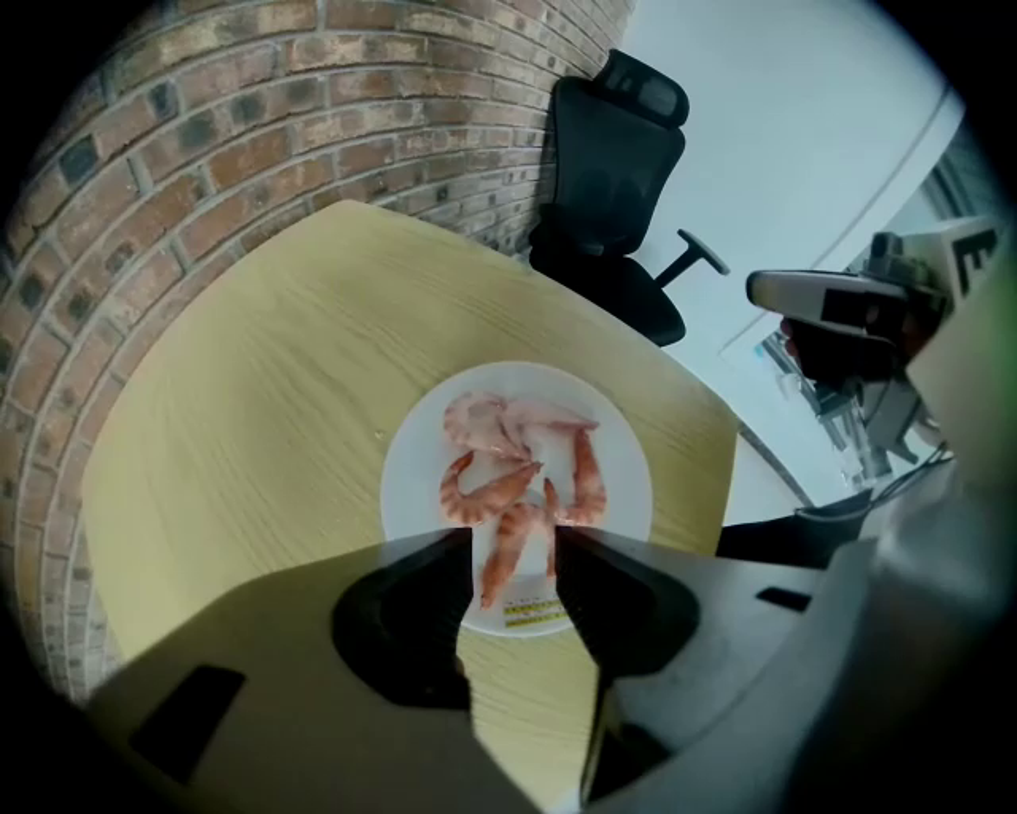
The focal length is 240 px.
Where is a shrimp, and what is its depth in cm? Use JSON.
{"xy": [474, 425], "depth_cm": 13.8}
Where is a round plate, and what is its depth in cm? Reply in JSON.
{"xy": [528, 609], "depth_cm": 10.1}
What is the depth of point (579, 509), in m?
0.129
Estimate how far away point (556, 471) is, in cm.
13.6
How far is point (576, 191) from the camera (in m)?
0.587
